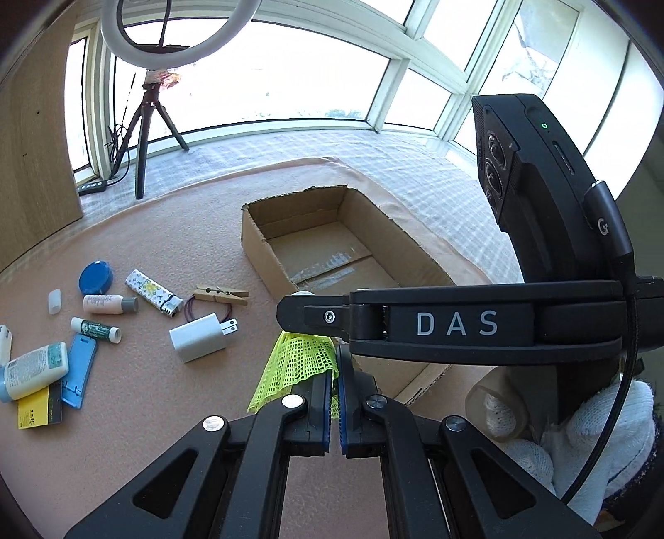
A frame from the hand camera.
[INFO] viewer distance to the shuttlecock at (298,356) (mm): 109
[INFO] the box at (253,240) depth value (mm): 255
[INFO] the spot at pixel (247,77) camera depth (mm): 447
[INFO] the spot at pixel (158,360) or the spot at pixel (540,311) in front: spot at pixel (540,311)
